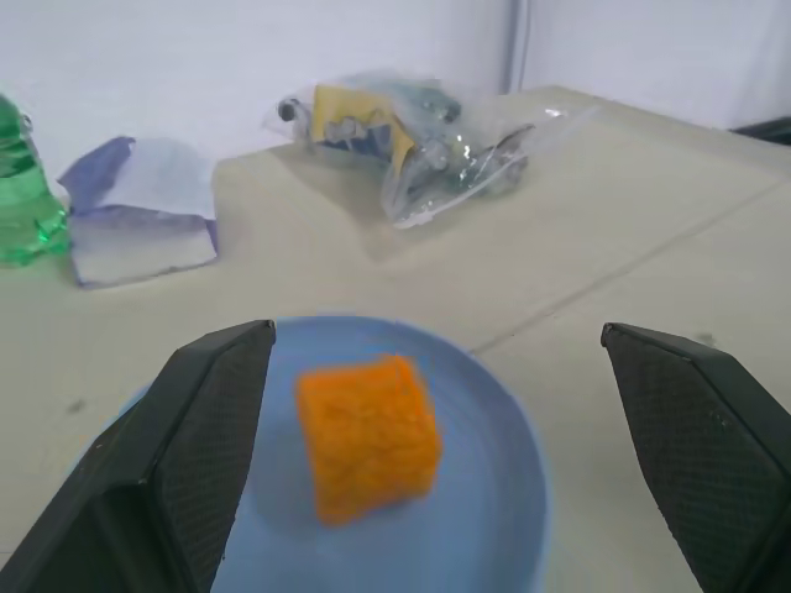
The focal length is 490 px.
Measure the width of the fruit from the image. Answer: around 51mm
Along the viewing direction, how far away is the fruit? Answer: around 189mm
